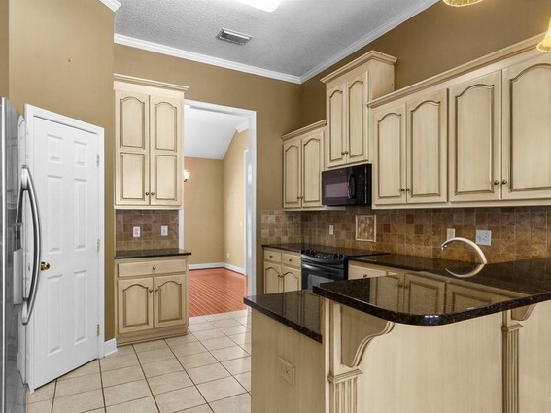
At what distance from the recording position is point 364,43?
391 centimetres

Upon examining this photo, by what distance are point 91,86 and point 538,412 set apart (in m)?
3.74

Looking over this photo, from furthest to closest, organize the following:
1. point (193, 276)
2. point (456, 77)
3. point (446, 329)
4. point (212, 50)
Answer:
point (193, 276)
point (212, 50)
point (456, 77)
point (446, 329)

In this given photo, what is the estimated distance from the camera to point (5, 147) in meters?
1.66

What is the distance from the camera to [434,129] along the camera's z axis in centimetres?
273

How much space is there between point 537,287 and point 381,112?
2.41 m

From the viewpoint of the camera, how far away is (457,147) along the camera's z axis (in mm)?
2558

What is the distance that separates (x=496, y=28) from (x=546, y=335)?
231cm

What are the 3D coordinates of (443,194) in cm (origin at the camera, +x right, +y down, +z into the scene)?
(127, -9, 265)

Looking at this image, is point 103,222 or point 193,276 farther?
point 193,276

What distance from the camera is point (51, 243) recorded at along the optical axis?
272cm

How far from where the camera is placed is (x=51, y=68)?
9.12ft

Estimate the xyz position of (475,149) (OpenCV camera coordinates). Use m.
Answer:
(1.38, -0.40, 2.42)

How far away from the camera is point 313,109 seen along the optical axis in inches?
189

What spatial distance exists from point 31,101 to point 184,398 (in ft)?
7.78

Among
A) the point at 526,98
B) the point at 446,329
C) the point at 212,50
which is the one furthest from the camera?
the point at 212,50

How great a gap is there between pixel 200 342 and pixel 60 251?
1558 millimetres

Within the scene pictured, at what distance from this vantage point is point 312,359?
117cm

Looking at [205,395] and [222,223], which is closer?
[205,395]

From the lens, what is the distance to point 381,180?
3.23 meters

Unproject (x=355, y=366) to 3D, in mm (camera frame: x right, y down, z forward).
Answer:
(247, 496, 1097)

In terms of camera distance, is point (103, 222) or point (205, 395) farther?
point (103, 222)

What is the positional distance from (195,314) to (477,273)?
389 cm
